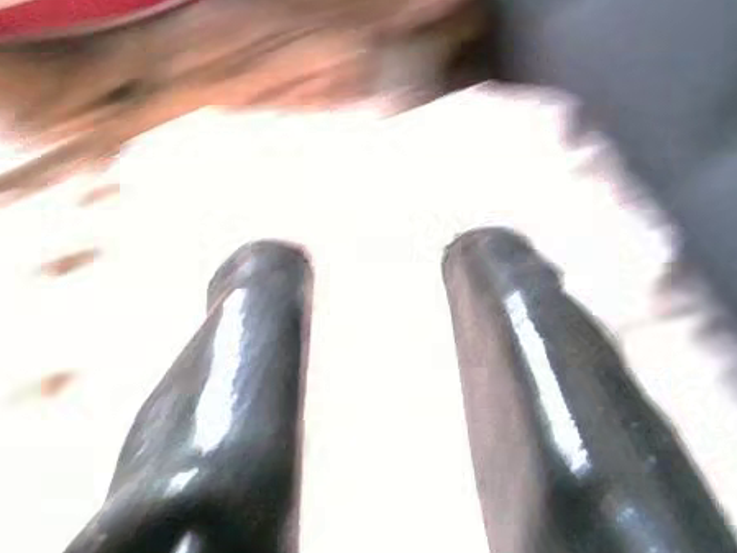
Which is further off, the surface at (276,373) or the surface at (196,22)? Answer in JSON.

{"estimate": "surface at (196,22)"}

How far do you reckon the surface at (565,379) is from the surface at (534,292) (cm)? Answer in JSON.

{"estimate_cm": 1.3}

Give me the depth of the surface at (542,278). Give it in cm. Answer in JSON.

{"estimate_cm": 7.9}

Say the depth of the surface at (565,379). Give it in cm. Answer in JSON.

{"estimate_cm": 6.5}

